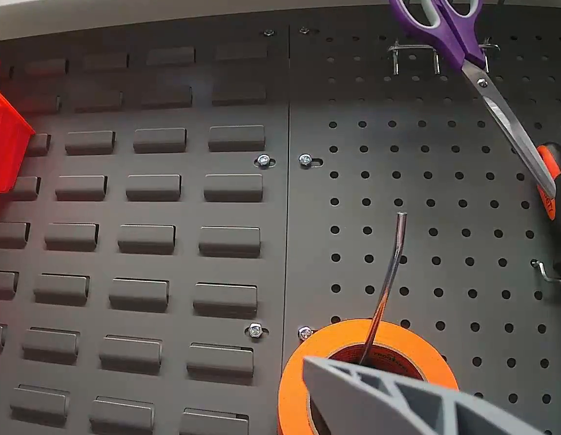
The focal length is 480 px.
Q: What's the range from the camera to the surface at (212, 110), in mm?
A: 460 millimeters
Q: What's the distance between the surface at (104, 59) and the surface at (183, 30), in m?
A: 0.091 meters
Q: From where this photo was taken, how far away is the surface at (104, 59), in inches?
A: 19.3 inches
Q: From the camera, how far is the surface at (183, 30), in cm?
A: 50.1 centimeters
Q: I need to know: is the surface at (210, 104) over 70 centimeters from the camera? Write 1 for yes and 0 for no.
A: 0
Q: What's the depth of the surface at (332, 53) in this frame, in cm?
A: 48.2 centimeters
